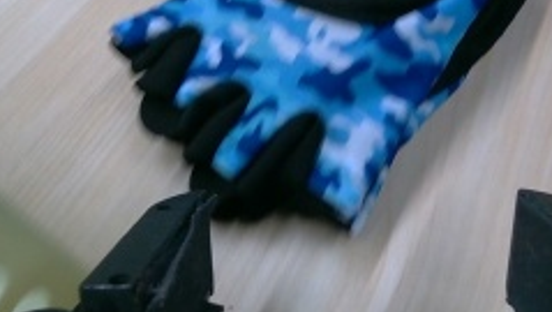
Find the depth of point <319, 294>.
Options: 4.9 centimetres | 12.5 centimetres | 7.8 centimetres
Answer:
12.5 centimetres
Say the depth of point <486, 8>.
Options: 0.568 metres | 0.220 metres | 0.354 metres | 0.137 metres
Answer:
0.137 metres
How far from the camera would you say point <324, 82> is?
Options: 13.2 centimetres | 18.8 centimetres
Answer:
13.2 centimetres
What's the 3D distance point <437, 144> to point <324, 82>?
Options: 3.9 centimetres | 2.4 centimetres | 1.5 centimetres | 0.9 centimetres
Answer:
3.9 centimetres
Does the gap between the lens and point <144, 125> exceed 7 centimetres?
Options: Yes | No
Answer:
Yes
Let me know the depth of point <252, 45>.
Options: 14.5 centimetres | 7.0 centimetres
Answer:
14.5 centimetres
